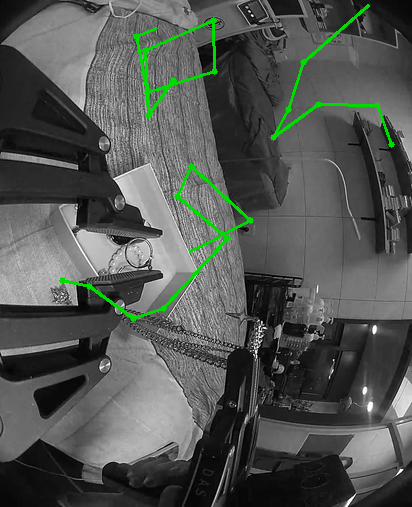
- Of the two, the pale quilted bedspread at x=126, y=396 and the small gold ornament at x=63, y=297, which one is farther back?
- the pale quilted bedspread
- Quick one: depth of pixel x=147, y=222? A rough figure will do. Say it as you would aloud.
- three hundred four millimetres
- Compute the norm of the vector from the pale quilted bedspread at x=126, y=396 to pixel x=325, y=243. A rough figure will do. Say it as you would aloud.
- one thousand four hundred thirty millimetres
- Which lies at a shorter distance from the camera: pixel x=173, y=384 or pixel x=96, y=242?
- pixel x=96, y=242
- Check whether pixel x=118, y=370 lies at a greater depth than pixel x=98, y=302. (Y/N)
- Y
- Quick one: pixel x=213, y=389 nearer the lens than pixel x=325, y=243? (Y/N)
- Y
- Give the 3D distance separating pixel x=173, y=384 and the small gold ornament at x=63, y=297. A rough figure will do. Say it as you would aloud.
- two hundred seventy millimetres
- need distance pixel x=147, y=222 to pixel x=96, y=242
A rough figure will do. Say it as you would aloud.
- ninety-seven millimetres
